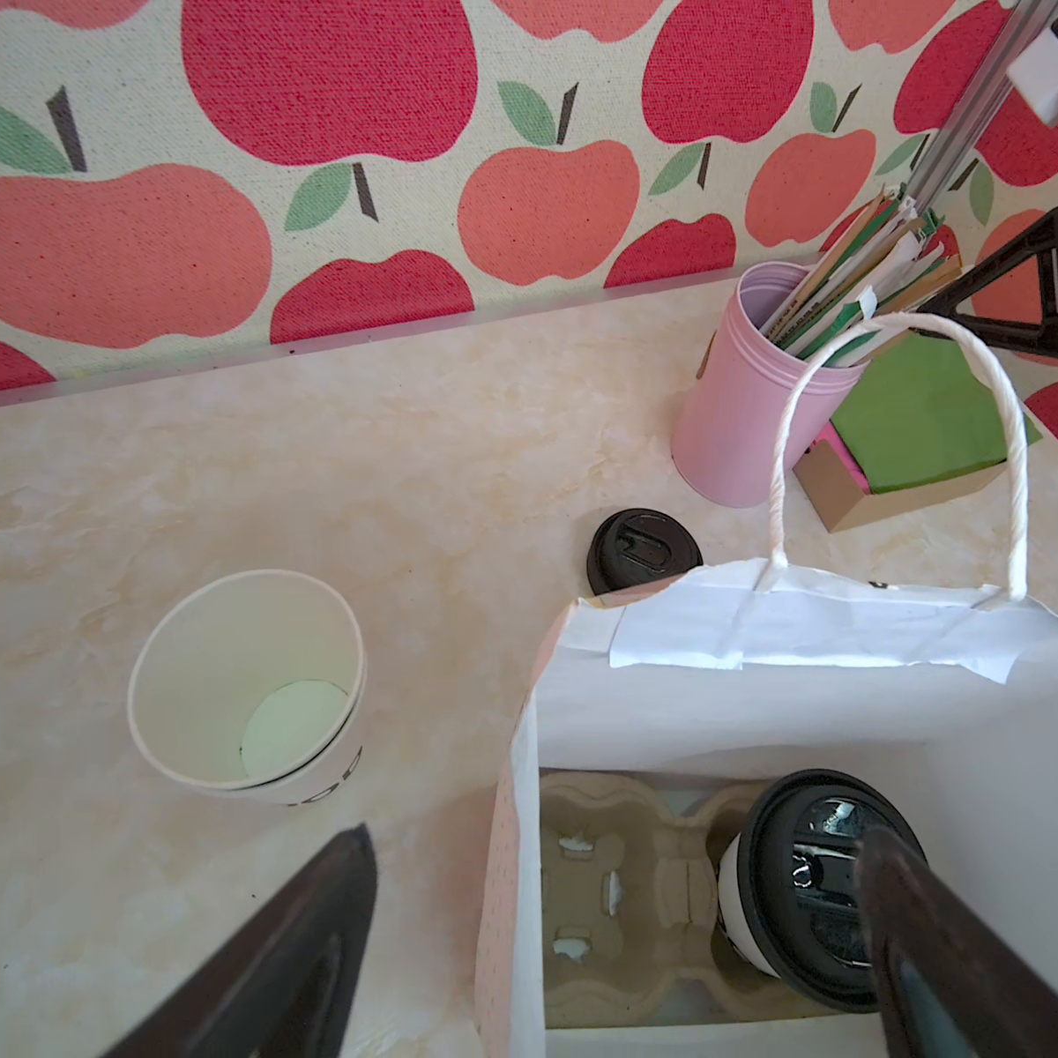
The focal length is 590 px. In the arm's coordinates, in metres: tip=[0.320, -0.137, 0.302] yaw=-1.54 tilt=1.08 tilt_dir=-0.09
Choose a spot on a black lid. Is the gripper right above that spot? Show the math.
Black lid: at (817, 809)
Going straight down, the gripper lands at: (498, 922)
Error right in the image ≈ 0.129 m
Error up in the image ≈ 0.037 m
Image right, in the arm's axes = (cos(yaw), sin(yaw)) = (cos(-1.54), sin(-1.54)) = (0.031, -1.000)
Image up, in the arm's axes = (-sin(yaw), cos(yaw)) = (1.000, 0.031)
Move = error right × image right + error up × image up = 0.129 × (0.031, -1.000) + 0.037 × (1.000, 0.031) = (0.041, -0.128) m
Goal = tip + move = (0.320, -0.137) + (0.041, -0.128) = (0.361, -0.265) m
Distance to move = √(0.041² + (-0.128)²) = 0.134 m
Lined up (within 0.02 m)? 0.134 ≥ 0.02, so no
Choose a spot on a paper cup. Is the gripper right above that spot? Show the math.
Paper cup: at (248, 670)
Going straight down, the gripper lands at: (498, 922)
Error right in the image ≈ -0.146 m
Error up in the image ≈ 0.103 m
Image right, in the arm's axes = (cos(yaw), sin(yaw)) = (cos(-1.54), sin(-1.54)) = (0.031, -1.000)
Image up, in the arm's axes = (-sin(yaw), cos(yaw)) = (1.000, 0.031)
Move = error right × image right + error up × image up = -0.146 × (0.031, -1.000) + 0.103 × (1.000, 0.031) = (0.098, 0.149) m
Goal = tip + move = (0.320, -0.137) + (0.098, 0.149) = (0.418, 0.012) m
Distance to move = √(0.098² + 0.149²) = 0.178 m
Lined up (within 0.02 m)? 0.178 ≥ 0.02, so no
